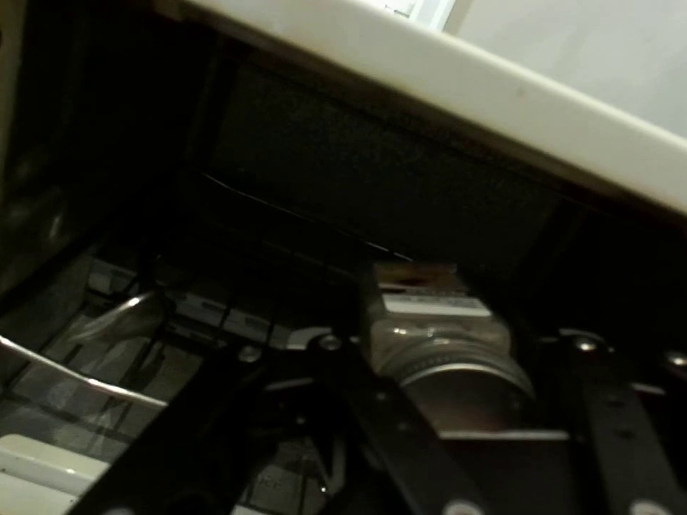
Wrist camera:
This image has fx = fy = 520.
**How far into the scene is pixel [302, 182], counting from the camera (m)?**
Roughly 0.37 m from the viewpoint.

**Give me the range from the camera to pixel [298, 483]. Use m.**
That's 0.22 m.

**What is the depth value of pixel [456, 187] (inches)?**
About 14 in from the camera.

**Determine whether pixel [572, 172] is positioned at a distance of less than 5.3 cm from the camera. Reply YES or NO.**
NO

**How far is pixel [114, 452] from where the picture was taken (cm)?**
20 cm or so.

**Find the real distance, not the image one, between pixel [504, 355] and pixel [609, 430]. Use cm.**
Around 5 cm.

